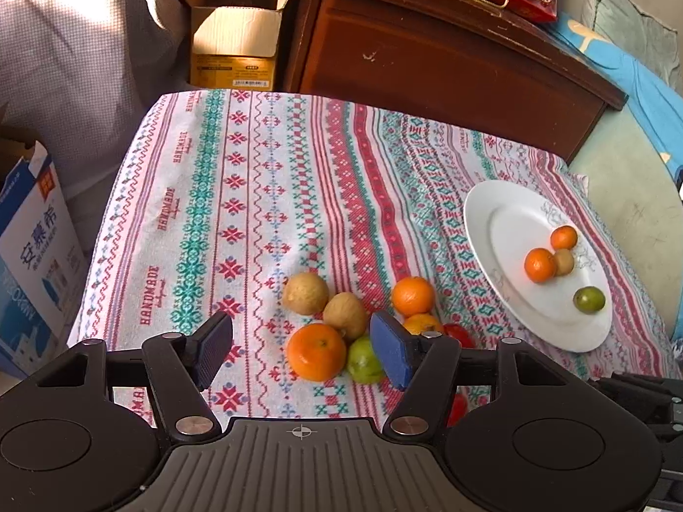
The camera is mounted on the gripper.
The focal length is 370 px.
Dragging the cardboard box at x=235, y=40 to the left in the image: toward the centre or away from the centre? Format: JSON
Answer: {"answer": "away from the centre"}
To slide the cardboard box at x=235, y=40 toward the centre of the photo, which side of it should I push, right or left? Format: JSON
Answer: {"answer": "left"}
